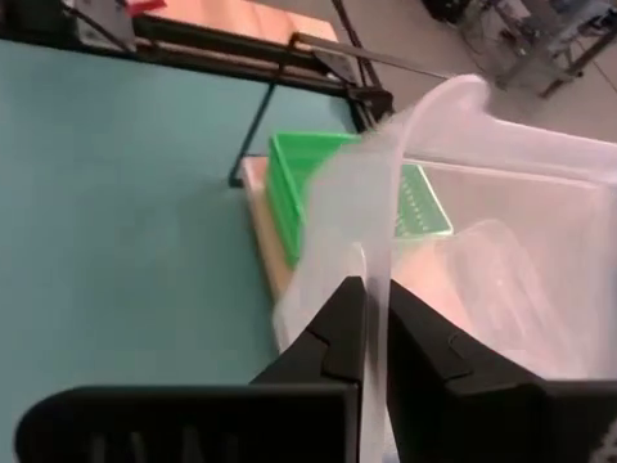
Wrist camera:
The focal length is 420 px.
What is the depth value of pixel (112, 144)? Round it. 40 centimetres.
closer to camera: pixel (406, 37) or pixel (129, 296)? Pixel (129, 296).
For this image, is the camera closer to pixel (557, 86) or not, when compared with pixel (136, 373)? No.
